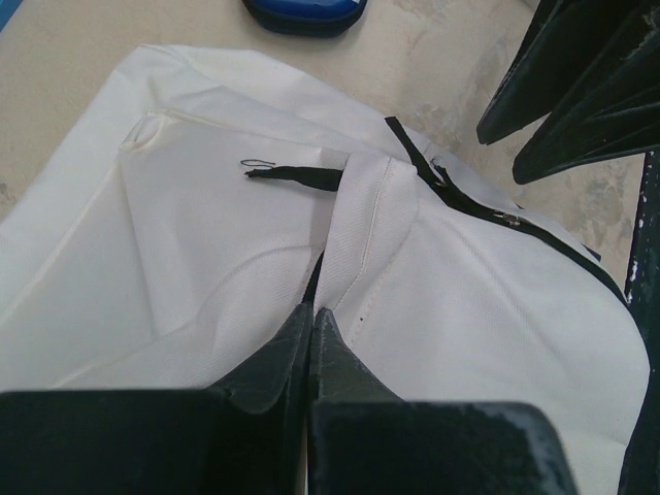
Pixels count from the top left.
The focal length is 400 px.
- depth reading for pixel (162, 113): 25.4 cm.
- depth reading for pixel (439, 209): 20.9 cm.
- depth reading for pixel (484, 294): 20.5 cm.
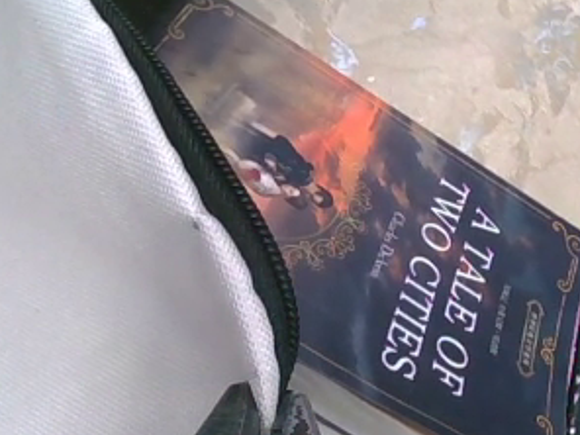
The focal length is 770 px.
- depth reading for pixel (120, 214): 15.9 cm.
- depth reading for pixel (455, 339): 27.2 cm.
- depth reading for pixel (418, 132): 33.1 cm.
